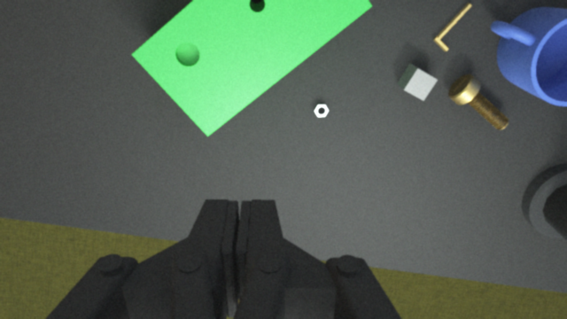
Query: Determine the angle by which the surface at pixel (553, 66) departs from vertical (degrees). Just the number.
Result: 89
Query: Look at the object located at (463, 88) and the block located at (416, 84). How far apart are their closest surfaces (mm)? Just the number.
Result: 26
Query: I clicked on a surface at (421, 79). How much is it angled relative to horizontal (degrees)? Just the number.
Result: 0
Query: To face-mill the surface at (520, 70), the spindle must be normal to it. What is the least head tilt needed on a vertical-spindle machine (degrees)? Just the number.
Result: 89
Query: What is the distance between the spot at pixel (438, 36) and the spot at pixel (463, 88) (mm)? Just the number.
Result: 57
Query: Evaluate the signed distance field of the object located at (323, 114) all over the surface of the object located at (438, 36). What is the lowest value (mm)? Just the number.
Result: 126
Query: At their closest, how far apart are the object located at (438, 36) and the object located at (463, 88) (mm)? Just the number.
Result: 32
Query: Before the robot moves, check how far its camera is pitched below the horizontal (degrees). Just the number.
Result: 66
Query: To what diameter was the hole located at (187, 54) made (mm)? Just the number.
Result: 20
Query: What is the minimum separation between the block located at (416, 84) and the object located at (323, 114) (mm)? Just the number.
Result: 77
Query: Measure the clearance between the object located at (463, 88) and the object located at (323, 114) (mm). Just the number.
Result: 125
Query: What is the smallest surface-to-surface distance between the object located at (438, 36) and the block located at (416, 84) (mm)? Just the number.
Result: 27
